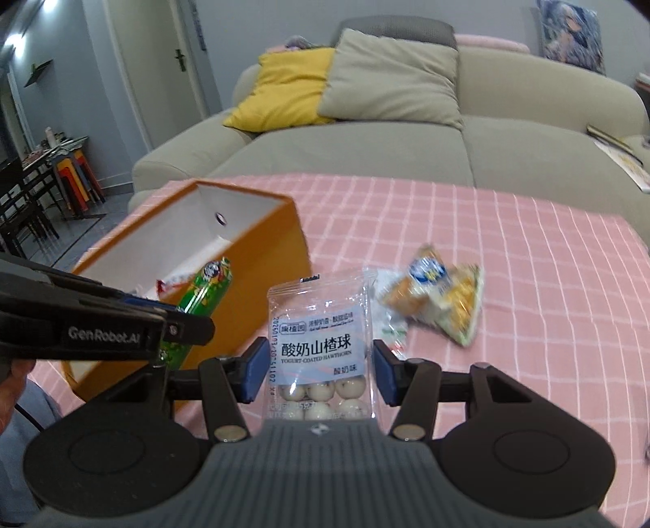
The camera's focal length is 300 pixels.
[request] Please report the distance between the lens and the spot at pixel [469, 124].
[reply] 77.2 cm.
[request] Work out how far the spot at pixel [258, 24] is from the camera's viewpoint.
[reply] 108.9 cm.
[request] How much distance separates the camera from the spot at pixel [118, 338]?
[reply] 10.0 cm.
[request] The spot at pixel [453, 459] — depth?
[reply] 4.7 cm.
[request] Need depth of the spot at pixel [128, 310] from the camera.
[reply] 10.5 cm.
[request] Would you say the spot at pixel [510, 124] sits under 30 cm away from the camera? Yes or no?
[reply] No.
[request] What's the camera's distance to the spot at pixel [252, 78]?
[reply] 111.7 cm.
